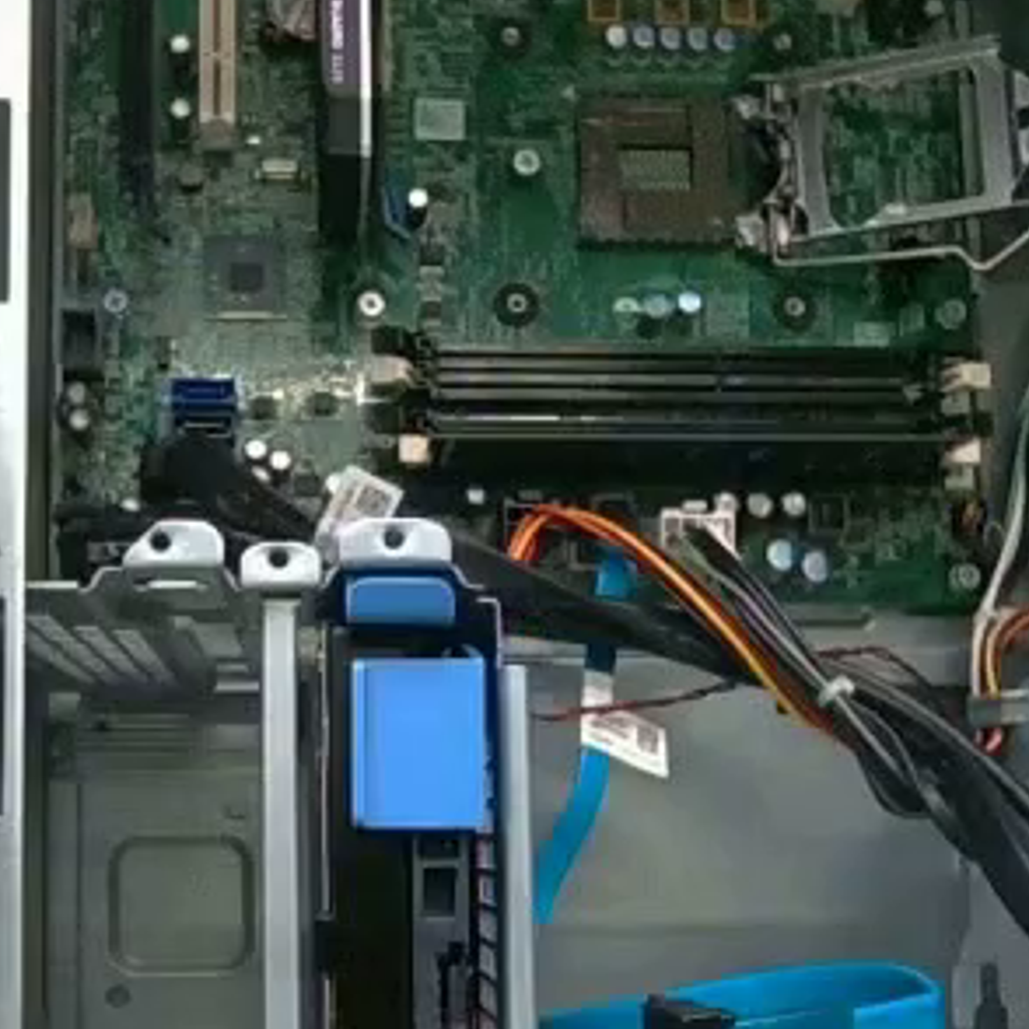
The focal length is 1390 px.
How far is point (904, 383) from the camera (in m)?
0.363
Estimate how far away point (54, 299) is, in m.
0.348
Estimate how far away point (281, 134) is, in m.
0.367
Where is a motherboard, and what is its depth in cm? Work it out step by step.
Position in the image: (435, 225)
Edges: (61, 236), (932, 236)
Apparent span = 932 − 61 = 871 px
Physical span ≈ 23.0 cm
Distance from the camera = focal length × physical span ÷ apparent span = 1390 × 23.0 ÷ 871 = 36.7 cm
